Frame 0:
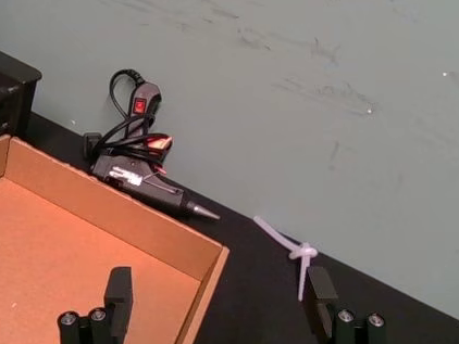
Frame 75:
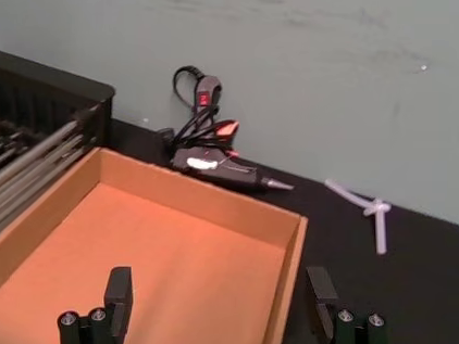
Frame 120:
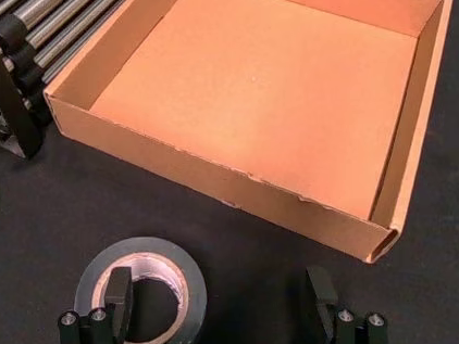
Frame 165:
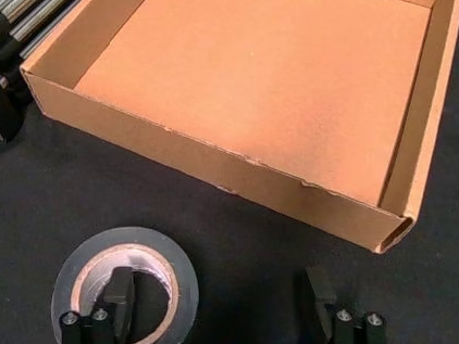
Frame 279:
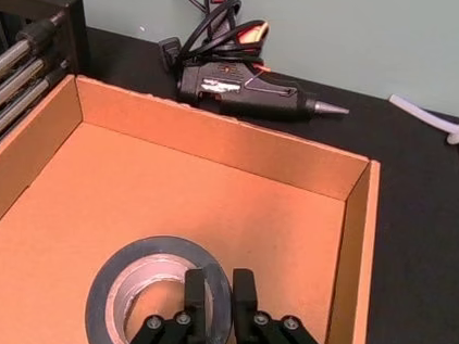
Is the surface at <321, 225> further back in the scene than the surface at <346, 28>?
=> no
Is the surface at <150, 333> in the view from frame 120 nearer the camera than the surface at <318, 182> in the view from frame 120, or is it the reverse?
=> It's the surface at <150, 333> in the view from frame 120.
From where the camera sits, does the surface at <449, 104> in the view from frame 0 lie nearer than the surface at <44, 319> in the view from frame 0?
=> no
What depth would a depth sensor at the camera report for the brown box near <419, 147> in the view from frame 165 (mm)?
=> 201 millimeters, roughly.
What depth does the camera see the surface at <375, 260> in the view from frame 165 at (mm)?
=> 209 millimeters from the camera.
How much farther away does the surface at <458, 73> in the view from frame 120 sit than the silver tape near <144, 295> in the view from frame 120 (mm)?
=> 99 millimeters.
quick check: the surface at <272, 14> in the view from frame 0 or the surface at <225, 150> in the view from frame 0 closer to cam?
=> That would be the surface at <272, 14> in the view from frame 0.
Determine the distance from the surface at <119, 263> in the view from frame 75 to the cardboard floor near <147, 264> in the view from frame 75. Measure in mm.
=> Somewhere around 23 millimeters.
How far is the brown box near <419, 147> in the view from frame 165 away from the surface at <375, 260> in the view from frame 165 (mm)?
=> The distance is about 57 millimeters.
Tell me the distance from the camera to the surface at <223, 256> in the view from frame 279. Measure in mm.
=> 243 millimeters, roughly.
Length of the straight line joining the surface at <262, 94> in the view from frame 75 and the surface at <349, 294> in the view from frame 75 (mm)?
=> About 208 millimeters.
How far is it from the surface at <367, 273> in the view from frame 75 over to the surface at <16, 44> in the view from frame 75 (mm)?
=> That's roughly 478 millimeters.
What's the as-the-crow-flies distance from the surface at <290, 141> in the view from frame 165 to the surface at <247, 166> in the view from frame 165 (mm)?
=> Around 55 millimeters, point to point.
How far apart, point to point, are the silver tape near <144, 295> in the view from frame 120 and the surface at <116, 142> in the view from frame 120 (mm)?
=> It's about 88 millimeters.
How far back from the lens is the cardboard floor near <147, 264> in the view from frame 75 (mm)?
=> Approximately 347 millimeters.
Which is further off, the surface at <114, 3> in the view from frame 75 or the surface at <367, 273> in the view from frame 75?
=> The farther one is the surface at <114, 3> in the view from frame 75.
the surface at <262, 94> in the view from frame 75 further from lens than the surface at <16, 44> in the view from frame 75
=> no
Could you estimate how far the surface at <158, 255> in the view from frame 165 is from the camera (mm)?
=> The camera is 190 millimeters from the surface at <158, 255> in the view from frame 165.
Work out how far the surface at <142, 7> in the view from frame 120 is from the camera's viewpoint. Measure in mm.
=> 294 millimeters from the camera.
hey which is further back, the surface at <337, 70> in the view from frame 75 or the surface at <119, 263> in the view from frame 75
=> The more distant is the surface at <337, 70> in the view from frame 75.
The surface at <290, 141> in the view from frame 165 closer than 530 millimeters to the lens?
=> yes
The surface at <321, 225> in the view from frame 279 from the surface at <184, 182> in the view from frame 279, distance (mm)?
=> Roughly 89 millimeters in a straight line.
